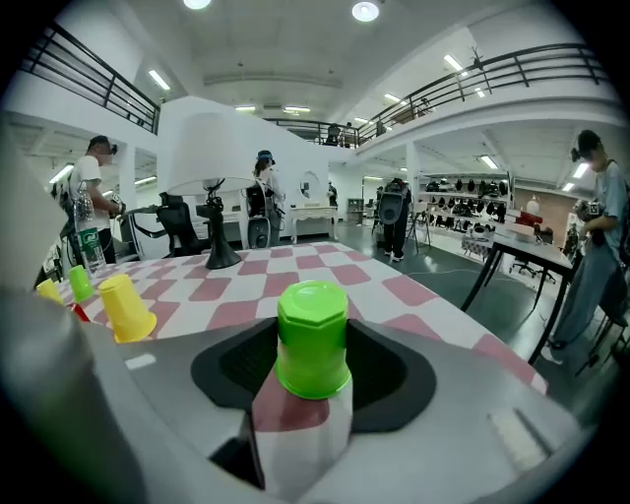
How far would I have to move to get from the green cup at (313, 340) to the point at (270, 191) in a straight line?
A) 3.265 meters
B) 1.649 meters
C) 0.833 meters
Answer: B
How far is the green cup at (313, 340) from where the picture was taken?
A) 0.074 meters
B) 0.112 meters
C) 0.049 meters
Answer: A
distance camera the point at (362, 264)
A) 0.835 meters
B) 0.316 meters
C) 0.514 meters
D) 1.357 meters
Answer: B
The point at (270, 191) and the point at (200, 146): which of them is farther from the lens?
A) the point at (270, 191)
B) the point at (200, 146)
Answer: A
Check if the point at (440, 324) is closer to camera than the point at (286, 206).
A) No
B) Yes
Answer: B
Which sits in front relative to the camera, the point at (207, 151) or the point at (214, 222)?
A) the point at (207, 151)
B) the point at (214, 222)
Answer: A
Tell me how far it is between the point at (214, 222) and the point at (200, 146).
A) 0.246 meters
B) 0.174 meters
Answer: B
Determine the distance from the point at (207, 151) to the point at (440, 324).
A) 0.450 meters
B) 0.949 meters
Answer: A
